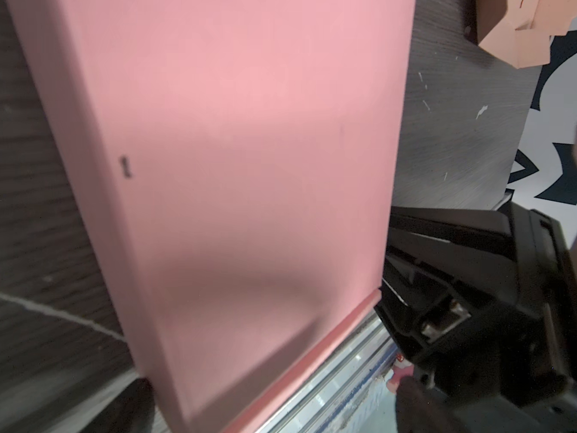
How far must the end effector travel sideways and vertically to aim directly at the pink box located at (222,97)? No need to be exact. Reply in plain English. Correction is 9 mm to the left and 84 mm up.
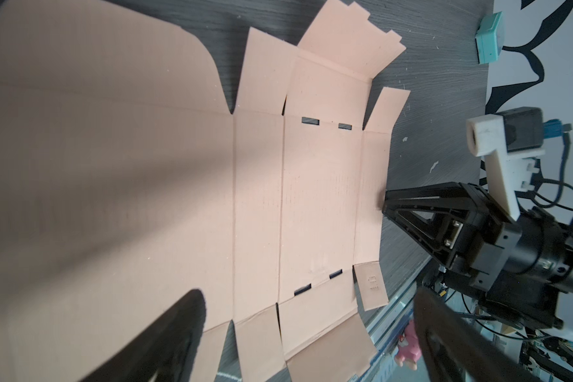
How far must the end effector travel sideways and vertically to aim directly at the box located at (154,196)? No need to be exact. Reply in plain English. Correction is 84 mm to the left and 24 mm up.
